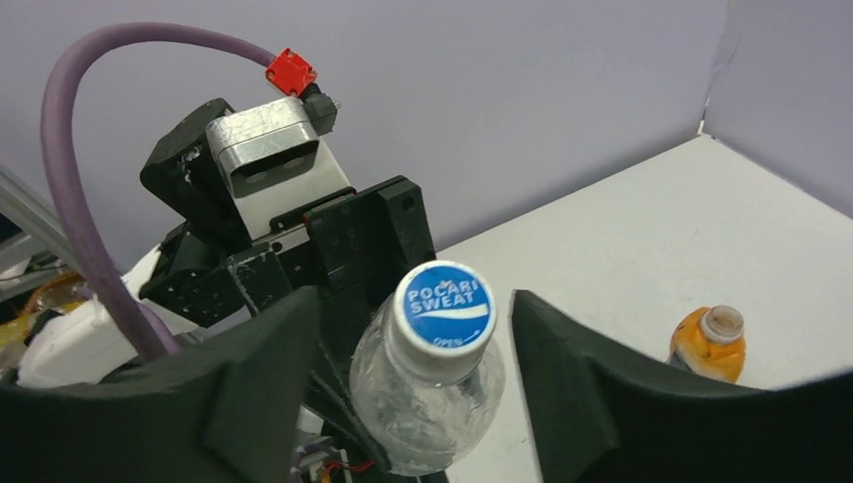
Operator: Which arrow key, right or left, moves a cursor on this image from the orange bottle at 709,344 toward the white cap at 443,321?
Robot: Left.
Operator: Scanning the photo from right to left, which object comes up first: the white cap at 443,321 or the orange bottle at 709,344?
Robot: The orange bottle.
